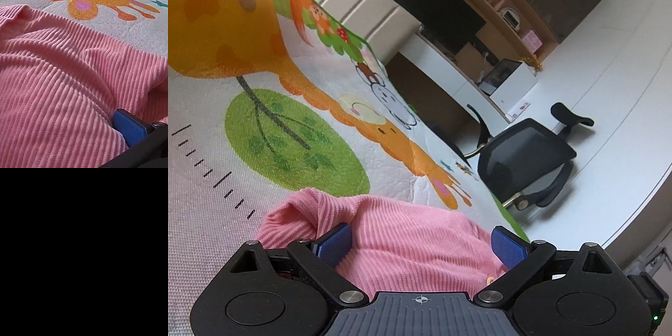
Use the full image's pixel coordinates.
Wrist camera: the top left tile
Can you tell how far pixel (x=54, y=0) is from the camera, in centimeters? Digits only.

29.8

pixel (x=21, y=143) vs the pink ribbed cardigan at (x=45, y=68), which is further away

pink ribbed cardigan at (x=45, y=68)

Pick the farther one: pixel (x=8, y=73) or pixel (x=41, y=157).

pixel (x=8, y=73)

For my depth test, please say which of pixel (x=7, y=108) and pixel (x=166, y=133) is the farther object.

pixel (x=7, y=108)

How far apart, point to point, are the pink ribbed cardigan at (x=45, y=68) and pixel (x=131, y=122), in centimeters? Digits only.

5.8

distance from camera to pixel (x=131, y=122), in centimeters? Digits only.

11.1

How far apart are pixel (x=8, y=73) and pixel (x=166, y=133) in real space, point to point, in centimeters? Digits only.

9.3

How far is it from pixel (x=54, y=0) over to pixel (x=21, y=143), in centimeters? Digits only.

24.9

